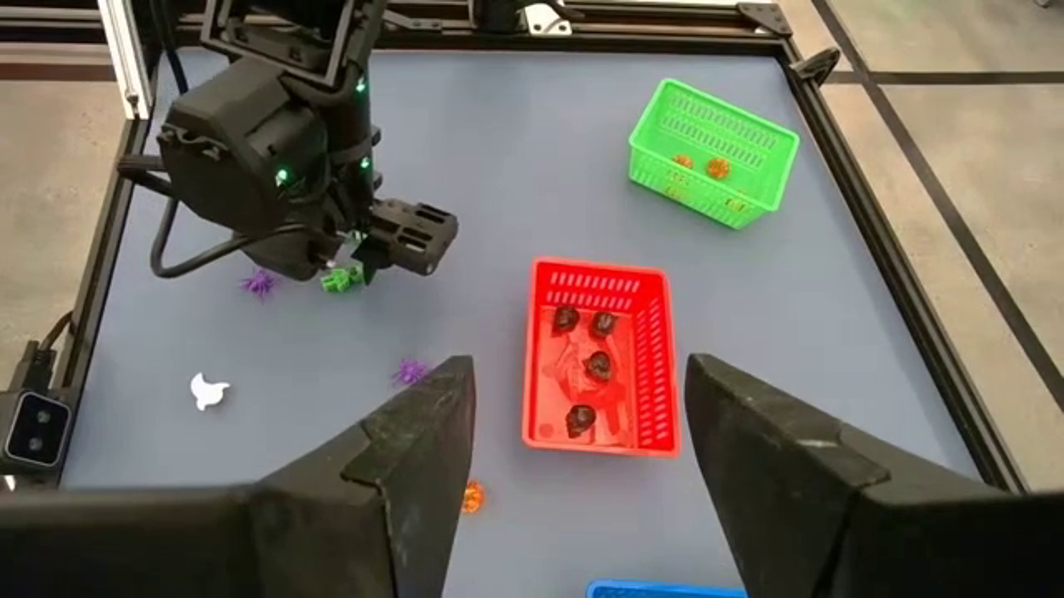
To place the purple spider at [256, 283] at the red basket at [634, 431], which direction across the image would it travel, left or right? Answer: right
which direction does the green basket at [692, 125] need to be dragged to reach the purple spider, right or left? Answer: left
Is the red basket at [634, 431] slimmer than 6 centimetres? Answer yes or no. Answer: no
